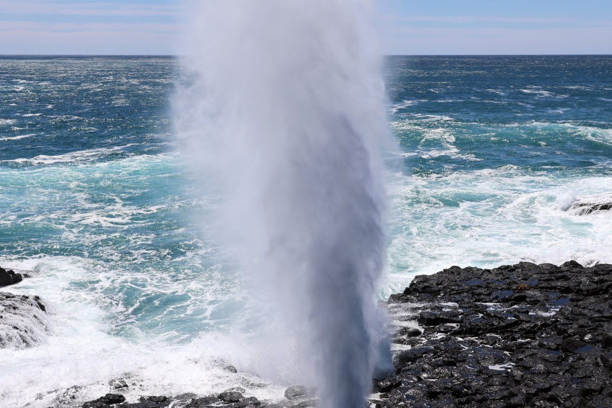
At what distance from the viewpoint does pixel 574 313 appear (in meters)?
18.5

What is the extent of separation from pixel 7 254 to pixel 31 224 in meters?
4.80

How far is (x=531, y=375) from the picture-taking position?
1494 cm

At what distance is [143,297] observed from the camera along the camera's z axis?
79.3 feet

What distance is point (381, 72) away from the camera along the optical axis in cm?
1841

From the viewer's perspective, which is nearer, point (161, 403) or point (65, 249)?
point (161, 403)

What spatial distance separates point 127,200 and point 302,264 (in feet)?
87.0

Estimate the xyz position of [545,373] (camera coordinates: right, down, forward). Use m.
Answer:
(6.17, 4.35, 15.01)

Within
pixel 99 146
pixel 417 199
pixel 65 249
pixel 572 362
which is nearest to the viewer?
pixel 572 362

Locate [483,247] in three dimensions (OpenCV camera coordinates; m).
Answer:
(8.30, 2.04, 27.60)

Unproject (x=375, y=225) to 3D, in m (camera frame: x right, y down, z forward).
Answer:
(1.81, 0.57, 15.59)

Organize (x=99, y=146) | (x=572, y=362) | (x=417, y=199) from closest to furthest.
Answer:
(x=572, y=362)
(x=417, y=199)
(x=99, y=146)

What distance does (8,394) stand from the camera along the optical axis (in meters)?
16.8

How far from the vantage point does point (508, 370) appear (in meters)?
15.5

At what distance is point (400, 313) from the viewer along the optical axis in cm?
2021

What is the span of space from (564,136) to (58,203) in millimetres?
45440

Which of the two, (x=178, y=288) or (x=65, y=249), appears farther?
(x=65, y=249)

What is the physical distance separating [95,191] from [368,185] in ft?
98.1

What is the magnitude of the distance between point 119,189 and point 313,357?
29.8 metres

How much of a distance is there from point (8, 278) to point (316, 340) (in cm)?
1621

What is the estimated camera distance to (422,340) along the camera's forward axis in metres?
18.1

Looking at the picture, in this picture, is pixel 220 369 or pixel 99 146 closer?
pixel 220 369

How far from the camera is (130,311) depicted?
2289cm
